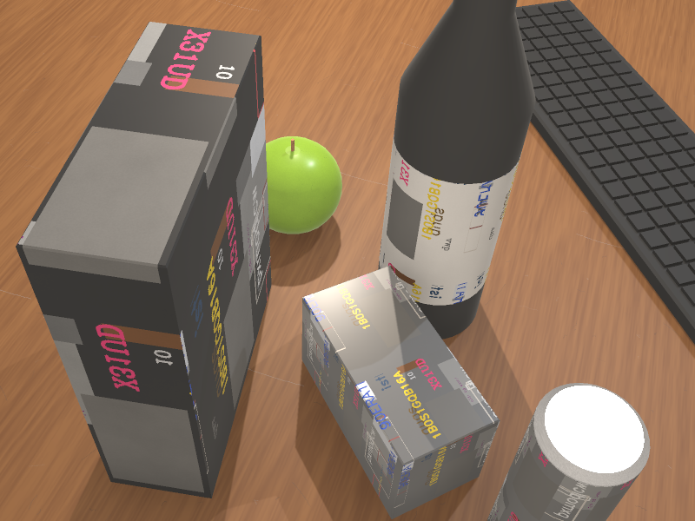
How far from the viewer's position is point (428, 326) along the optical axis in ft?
1.537

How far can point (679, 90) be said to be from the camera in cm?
76.2

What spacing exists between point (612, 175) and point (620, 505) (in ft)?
0.940

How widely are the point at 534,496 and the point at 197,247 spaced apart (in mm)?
198

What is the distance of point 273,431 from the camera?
0.495 metres

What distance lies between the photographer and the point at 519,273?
1.946ft

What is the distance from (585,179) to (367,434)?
32.2 centimetres

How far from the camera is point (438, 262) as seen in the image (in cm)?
48.6

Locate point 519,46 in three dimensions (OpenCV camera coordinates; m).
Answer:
(0.089, -0.111, 0.401)

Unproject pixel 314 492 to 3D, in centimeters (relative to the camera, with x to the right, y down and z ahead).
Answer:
(-2.0, 14.0, 46.9)

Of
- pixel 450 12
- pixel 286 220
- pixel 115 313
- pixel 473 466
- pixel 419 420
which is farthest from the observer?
pixel 286 220

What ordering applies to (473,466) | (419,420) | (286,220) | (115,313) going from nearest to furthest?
(115,313)
(419,420)
(473,466)
(286,220)

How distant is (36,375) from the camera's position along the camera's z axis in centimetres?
51.4

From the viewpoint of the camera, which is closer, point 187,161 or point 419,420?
point 187,161

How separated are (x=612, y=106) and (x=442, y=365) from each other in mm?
380

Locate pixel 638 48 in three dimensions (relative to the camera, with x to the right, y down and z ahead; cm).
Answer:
(30.3, -22.1, 80.9)

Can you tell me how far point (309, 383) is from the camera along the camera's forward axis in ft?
1.705

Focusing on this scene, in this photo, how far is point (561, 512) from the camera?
1.199 feet

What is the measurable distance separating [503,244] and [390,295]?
16.6 centimetres

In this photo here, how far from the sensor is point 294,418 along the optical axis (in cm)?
50.1

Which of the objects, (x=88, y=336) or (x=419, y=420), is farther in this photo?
(x=419, y=420)

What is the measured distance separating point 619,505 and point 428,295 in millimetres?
173

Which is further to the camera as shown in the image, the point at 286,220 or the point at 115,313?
the point at 286,220
